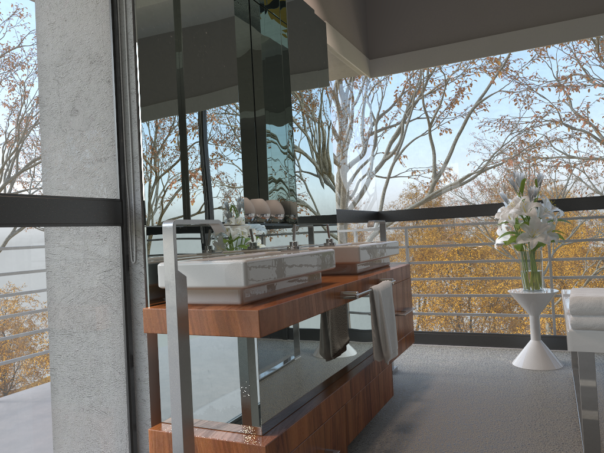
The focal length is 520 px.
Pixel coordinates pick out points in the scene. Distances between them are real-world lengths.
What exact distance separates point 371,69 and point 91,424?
4030 mm

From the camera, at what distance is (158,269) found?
176cm

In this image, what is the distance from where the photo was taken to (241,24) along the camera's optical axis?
2900mm

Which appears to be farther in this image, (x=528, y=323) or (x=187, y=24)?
(x=528, y=323)

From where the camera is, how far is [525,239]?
3251mm

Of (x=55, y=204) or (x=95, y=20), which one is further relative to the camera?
(x=95, y=20)

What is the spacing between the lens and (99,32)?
561 cm

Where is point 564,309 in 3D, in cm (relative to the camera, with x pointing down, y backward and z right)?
(42, -248, 124)

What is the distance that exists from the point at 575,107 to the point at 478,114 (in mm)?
1033

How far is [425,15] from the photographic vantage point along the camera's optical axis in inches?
163

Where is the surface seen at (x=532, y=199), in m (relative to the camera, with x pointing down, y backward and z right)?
(-0.14, -3.31, 1.46)

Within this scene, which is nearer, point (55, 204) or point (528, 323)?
point (55, 204)

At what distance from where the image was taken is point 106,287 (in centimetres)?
525

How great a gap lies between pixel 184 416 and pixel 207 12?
1592 millimetres

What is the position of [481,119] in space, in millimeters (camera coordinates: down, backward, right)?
(-1175, -6035, 2072)

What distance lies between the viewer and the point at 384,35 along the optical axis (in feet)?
14.0

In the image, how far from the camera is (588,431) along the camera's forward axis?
1.99 m

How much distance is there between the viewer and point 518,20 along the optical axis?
3836 mm

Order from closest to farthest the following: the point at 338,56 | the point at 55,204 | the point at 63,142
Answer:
the point at 55,204, the point at 63,142, the point at 338,56

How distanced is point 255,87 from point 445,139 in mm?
3874

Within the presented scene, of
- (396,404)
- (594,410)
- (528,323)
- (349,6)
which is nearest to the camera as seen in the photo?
(594,410)

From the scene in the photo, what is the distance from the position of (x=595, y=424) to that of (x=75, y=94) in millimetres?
5706

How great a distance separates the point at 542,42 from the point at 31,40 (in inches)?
139
